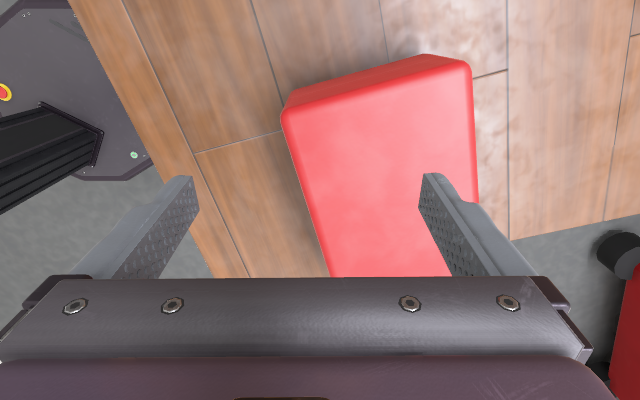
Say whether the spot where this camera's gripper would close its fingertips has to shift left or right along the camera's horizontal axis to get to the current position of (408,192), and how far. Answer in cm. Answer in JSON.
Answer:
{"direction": "right", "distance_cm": 9.6}

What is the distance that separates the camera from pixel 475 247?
10.8 centimetres

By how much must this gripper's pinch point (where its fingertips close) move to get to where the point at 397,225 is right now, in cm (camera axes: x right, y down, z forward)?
(8.9, 3.2, 19.2)

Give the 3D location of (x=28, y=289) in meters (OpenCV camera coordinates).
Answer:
(-1.413, 0.434, 1.599)

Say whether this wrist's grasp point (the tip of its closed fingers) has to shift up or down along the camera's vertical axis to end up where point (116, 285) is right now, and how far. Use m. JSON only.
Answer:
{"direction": "down", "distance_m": 0.024}

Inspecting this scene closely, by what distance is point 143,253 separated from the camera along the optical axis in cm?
11.5

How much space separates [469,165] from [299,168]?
0.550 ft

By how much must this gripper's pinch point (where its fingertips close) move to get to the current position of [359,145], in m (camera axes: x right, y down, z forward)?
(0.044, -0.048, 0.151)

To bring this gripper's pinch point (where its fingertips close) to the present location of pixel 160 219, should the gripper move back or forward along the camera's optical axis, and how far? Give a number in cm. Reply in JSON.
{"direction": "back", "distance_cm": 3.7}

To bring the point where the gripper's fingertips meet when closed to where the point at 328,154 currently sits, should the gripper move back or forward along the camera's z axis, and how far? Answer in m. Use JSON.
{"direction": "forward", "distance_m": 0.155}

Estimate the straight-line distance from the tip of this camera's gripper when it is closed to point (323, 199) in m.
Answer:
0.178

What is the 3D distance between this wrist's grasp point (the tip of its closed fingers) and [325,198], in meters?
0.177

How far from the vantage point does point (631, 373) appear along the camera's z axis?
1.542m

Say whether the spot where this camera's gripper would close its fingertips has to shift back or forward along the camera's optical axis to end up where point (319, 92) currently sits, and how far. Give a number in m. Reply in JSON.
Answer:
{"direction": "forward", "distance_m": 0.172}

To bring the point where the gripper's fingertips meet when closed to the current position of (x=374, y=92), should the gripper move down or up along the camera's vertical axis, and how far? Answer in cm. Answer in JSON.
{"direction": "up", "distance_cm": 9.2}

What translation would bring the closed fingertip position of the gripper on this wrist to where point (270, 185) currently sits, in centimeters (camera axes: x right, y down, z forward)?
(-6.6, -1.7, 31.2)

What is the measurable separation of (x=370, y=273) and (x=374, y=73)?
0.223 metres

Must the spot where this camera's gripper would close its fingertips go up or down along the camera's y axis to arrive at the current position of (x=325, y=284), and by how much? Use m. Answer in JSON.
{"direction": "down", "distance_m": 0.023}

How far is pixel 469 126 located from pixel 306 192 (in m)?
0.168

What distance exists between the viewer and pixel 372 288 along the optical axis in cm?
7.4
